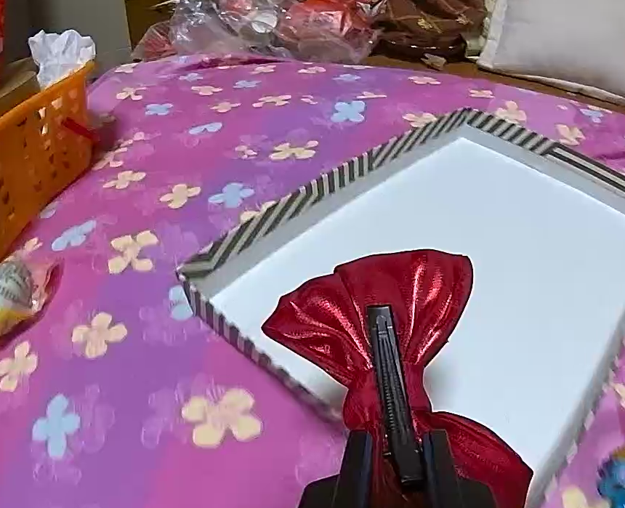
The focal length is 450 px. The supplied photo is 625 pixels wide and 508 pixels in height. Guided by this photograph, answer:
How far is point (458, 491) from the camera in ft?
0.266

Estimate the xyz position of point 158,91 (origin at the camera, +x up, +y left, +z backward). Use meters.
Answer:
(0.239, 0.230, -0.596)

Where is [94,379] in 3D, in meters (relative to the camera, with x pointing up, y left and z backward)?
(-0.071, 0.141, -0.250)

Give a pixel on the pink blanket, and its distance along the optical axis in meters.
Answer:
(144, 409), 0.231 meters

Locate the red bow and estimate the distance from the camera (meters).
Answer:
(407, 341), 0.132 meters

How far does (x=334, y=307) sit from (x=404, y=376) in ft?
0.109

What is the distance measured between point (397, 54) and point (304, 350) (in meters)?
0.815

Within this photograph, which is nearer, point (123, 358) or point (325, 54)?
point (123, 358)

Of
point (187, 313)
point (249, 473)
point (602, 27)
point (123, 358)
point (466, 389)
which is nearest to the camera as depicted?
point (249, 473)

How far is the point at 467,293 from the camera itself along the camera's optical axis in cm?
14.5

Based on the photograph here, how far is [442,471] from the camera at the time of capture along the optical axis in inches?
3.50

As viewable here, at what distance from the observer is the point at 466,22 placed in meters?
0.739

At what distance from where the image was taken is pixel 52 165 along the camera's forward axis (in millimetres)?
416

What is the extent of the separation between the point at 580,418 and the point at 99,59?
5.302 feet

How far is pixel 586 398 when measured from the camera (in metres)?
0.204

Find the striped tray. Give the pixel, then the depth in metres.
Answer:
[268, 219], 0.297 metres

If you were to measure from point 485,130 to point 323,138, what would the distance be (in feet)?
0.545

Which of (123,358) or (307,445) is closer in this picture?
(307,445)

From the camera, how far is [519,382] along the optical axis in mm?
220

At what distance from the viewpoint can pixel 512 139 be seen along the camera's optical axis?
397 millimetres
